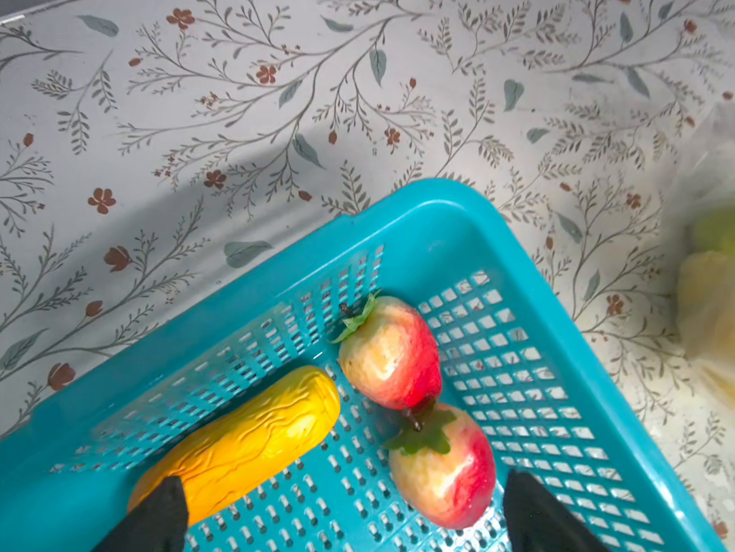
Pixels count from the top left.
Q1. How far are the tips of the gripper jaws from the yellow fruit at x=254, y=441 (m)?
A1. 0.118

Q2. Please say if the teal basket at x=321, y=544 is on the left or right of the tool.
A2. left

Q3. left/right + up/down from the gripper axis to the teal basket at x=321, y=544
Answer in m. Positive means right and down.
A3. -0.014, 0.151

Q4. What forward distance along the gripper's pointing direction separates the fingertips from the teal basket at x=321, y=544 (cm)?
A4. 7.8

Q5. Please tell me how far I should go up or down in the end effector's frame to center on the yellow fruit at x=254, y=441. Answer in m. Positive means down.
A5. 0.072

